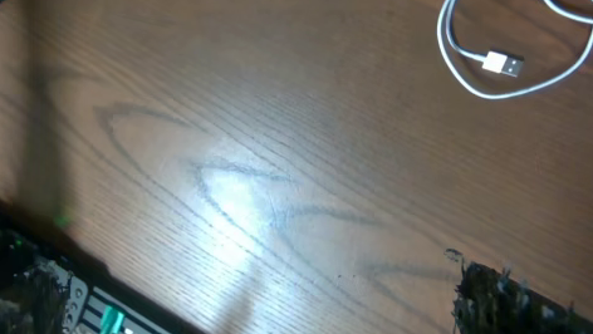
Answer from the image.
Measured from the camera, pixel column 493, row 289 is 83 millimeters away.
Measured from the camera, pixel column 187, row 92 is 380 millimeters away.
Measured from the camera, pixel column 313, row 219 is 386 millimeters away.
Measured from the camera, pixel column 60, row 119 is 409 millimeters away.
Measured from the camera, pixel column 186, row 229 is 411 millimeters away.
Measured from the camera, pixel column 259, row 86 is 368 millimeters away.
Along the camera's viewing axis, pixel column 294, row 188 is 383 millimeters out.
